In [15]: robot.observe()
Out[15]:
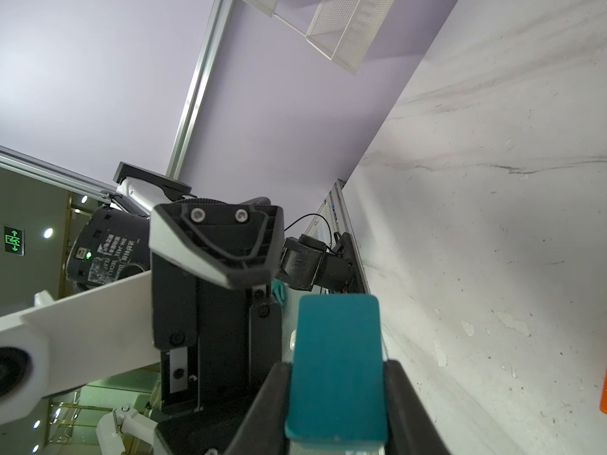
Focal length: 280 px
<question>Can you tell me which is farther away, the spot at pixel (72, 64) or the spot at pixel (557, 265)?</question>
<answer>the spot at pixel (72, 64)</answer>
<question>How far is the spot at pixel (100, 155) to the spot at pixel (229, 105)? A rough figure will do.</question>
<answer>13 inches</answer>
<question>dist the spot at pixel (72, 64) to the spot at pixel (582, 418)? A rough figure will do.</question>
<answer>35 inches</answer>
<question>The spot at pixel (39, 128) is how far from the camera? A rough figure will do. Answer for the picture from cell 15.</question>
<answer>27 inches</answer>
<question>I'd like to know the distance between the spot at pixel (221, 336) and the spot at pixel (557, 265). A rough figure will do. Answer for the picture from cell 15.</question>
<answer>11 inches</answer>
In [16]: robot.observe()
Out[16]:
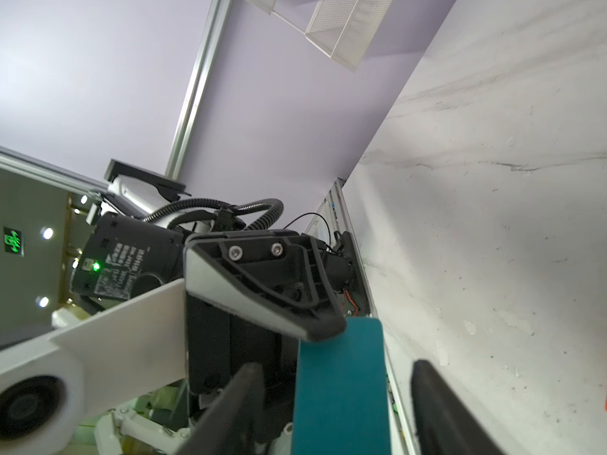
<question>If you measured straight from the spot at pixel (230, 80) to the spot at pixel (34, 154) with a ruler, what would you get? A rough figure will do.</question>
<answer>19 inches</answer>
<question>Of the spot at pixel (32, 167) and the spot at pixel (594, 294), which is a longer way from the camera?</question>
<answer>the spot at pixel (32, 167)</answer>
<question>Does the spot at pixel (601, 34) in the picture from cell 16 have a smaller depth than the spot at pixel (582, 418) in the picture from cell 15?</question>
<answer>no</answer>
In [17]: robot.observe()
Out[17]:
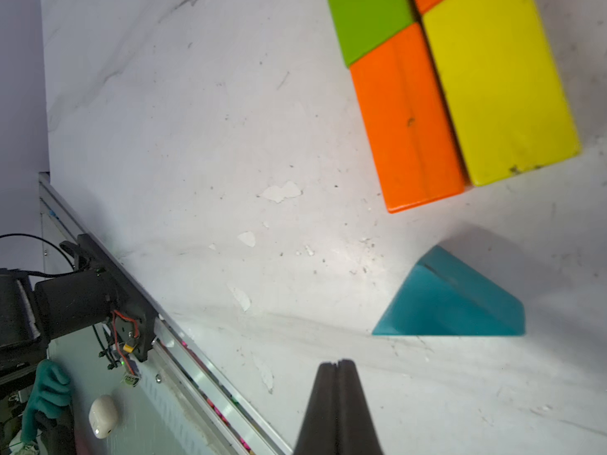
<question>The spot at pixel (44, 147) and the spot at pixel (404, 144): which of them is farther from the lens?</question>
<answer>the spot at pixel (44, 147)</answer>
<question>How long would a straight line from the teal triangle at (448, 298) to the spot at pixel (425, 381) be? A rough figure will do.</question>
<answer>3 inches</answer>
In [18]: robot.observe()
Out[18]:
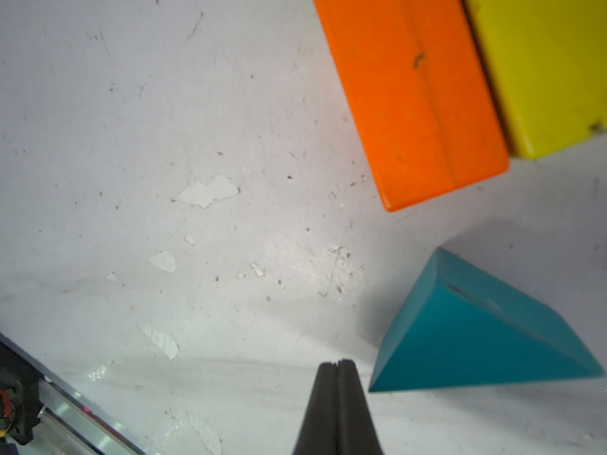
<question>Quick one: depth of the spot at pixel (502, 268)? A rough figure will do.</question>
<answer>3 inches</answer>
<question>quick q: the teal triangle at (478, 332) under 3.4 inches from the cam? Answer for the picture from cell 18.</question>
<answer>yes</answer>
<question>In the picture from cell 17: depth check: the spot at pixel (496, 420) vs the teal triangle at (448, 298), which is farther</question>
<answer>the spot at pixel (496, 420)</answer>
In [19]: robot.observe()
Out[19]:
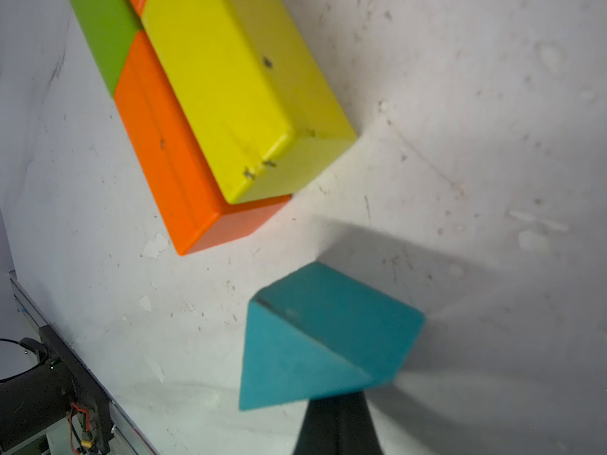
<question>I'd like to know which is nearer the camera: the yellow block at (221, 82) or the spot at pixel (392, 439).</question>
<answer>the yellow block at (221, 82)</answer>
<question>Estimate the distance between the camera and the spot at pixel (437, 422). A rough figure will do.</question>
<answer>3 inches</answer>
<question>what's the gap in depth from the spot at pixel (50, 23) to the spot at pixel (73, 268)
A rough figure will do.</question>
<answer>3 inches</answer>
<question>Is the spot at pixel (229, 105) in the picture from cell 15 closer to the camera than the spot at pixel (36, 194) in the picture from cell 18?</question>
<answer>no</answer>
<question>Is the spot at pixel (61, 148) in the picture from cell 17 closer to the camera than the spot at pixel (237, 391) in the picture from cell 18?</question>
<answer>no</answer>
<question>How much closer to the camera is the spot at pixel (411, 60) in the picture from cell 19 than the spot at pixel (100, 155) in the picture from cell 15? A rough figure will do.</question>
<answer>26 inches</answer>
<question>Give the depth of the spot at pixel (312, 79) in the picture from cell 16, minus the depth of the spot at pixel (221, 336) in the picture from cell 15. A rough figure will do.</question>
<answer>18 inches</answer>
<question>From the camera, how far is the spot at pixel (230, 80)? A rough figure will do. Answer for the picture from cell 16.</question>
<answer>25 inches</answer>
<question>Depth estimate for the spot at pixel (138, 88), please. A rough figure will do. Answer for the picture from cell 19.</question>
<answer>4 inches</answer>
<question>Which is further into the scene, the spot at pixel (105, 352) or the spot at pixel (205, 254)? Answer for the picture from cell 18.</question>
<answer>the spot at pixel (105, 352)</answer>
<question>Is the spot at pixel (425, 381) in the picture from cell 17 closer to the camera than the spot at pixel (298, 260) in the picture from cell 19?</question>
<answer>no</answer>
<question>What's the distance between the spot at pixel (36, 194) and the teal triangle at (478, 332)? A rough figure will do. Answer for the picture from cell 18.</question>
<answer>10 inches</answer>
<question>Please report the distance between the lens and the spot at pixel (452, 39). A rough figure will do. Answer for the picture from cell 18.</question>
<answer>2 inches</answer>
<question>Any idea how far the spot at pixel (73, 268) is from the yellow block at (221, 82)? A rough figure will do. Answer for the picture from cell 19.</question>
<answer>12 inches</answer>
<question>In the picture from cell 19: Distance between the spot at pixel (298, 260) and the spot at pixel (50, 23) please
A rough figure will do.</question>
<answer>10 inches</answer>
